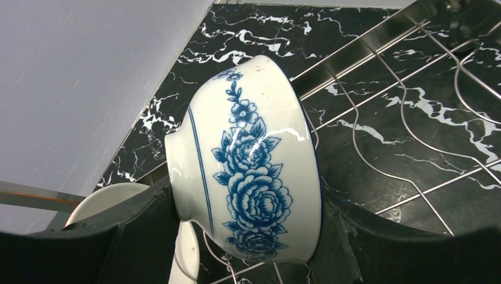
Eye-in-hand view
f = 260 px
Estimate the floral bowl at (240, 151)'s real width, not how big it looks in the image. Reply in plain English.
The span of the floral bowl at (240, 151) from edge to edge is 2.4 inches.

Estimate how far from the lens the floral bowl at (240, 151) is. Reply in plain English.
The floral bowl at (240, 151) sits 3.8 inches from the camera.

